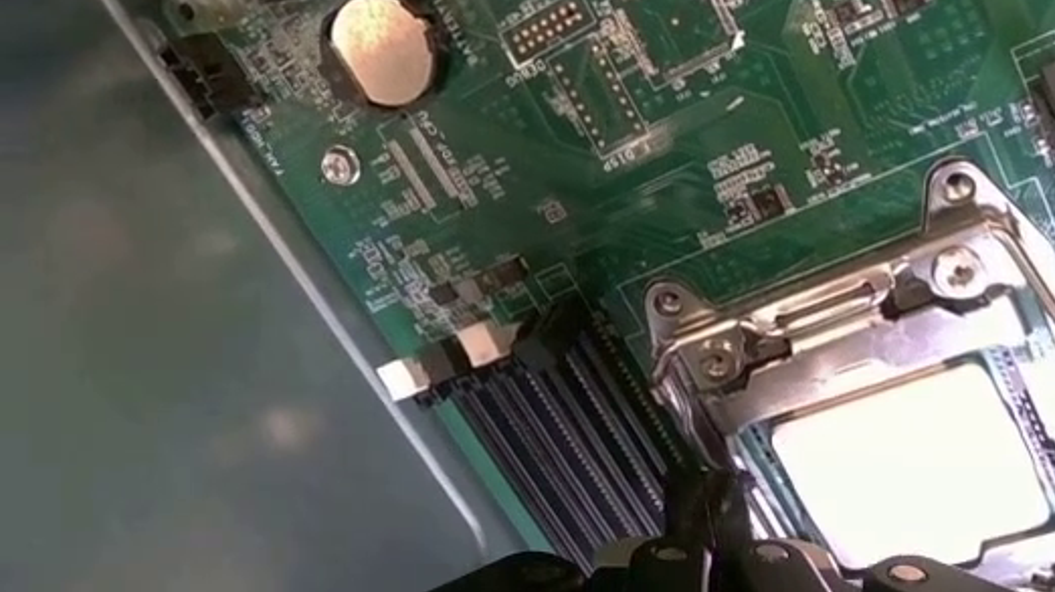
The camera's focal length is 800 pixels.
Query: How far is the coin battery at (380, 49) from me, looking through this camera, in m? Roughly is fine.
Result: The distance from the camera to the coin battery at (380, 49) is 0.14 m.
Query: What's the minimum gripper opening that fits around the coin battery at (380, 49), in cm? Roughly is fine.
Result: Width-wise, the coin battery at (380, 49) comes in at 2 cm.
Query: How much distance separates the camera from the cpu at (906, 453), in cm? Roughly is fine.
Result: The cpu at (906, 453) is at a depth of 15 cm.
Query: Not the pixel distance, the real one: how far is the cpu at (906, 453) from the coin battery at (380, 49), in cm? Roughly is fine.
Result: Taking depth into account, the cpu at (906, 453) and the coin battery at (380, 49) are 12 cm apart.
